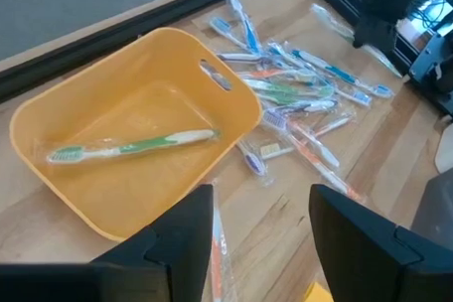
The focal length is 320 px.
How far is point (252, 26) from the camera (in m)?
0.51
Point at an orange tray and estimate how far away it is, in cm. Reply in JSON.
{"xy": [146, 95], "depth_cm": 38.3}
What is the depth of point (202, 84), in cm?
38.2
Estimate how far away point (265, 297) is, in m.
0.33
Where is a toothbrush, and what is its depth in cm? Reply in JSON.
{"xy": [71, 154], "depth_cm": 29.3}
